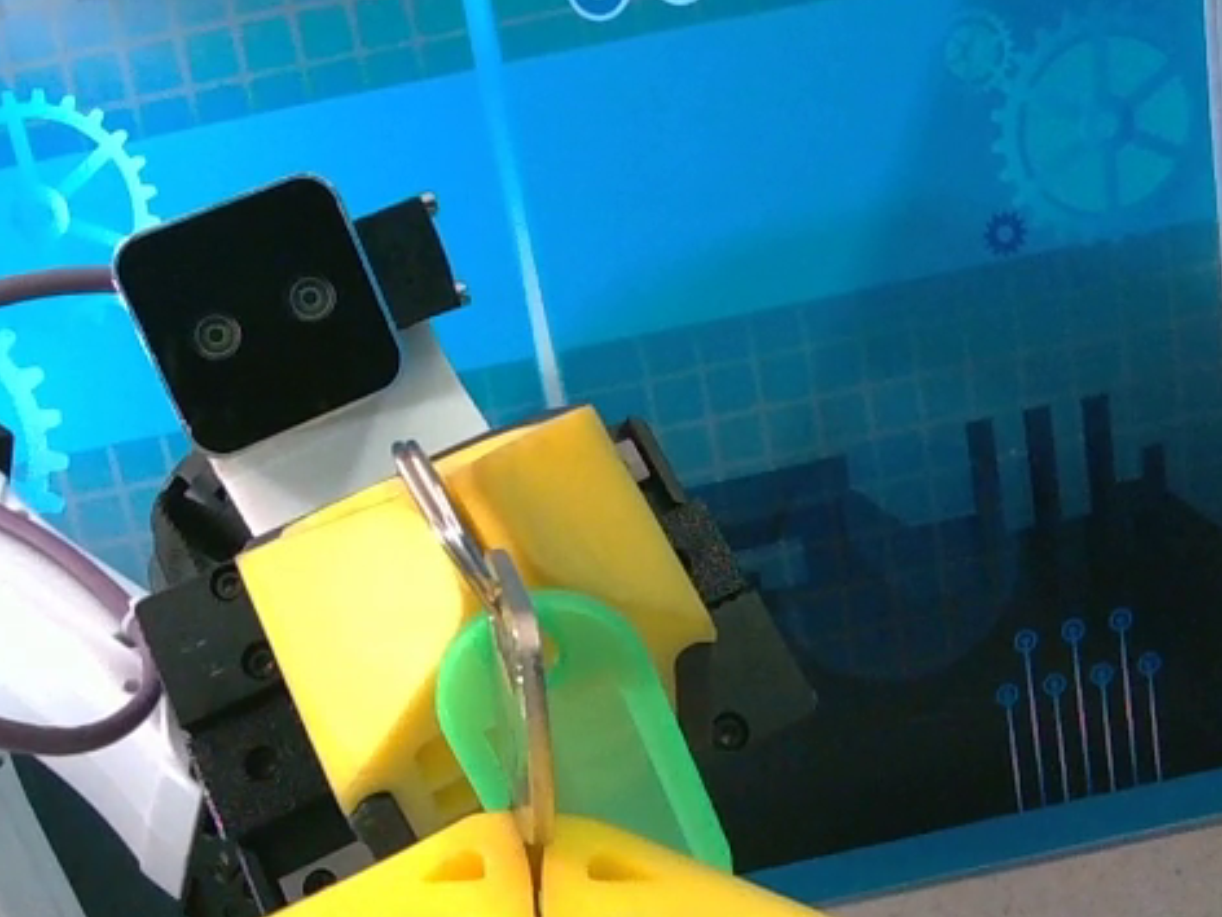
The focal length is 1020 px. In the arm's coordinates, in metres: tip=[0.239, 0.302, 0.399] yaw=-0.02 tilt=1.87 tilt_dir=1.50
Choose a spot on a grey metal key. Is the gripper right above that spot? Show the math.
Grey metal key: pixel (519, 651)
Where the gripper would land: (541, 868)
Offset right in the image ≈ 0.002 m
Offset up in the image ≈ -0.001 m
Image right, in the arm's axes = (cos(yaw), sin(yaw)) = (cos(-0.02), sin(-0.02)) = (1.000, -0.020)
Image up, in the arm's axes = (-sin(yaw), cos(yaw)) = (0.020, 1.000)
Move = offset right × image right + offset up × image up = 0.002 × (1.000, -0.020) + (-0.001) × (0.020, 1.000) = (0.002, -0.001) m
Goal = tip + move = (0.239, 0.302) + (0.002, -0.001) = (0.241, 0.301) m
Length of the move = √(0.002² + (-0.001)²) = 0.002 m
Lined up (within 0.02 m)? 0.002 < 0.02, so yes
